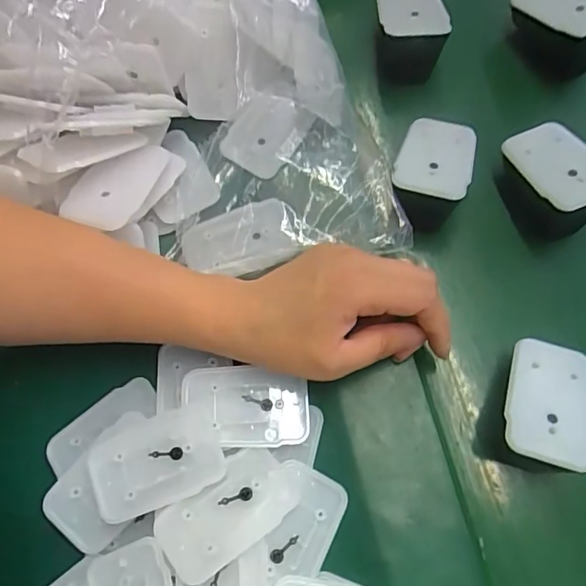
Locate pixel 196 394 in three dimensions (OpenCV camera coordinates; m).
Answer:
(-0.053, 0.056, 0.289)

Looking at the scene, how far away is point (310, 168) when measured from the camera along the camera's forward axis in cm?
30.4

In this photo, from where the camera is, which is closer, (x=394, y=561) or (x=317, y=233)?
(x=394, y=561)

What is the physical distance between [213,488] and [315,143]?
0.650 ft

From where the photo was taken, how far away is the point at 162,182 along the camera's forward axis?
321 mm

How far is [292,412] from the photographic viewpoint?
291 millimetres

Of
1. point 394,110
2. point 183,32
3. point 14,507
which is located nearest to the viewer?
point 14,507

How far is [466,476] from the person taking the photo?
0.29 m

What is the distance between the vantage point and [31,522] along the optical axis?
296 millimetres

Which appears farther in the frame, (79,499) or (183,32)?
(183,32)

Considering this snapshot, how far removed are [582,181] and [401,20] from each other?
0.16m

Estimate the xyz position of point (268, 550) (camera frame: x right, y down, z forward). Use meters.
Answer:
(-0.012, 0.133, 0.265)

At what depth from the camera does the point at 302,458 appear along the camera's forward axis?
0.28 meters

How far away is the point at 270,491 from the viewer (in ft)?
0.88

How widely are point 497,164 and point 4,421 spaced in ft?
1.18

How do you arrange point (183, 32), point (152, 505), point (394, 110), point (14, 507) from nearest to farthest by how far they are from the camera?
point (152, 505), point (14, 507), point (183, 32), point (394, 110)

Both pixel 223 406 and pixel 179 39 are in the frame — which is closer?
pixel 223 406

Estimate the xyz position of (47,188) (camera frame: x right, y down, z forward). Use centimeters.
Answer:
(-14.3, -6.1, 31.2)

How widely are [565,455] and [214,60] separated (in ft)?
1.01

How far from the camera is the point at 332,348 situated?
26.1cm

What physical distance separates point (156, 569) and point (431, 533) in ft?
0.47

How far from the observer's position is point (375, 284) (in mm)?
263

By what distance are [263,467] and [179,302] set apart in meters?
0.10
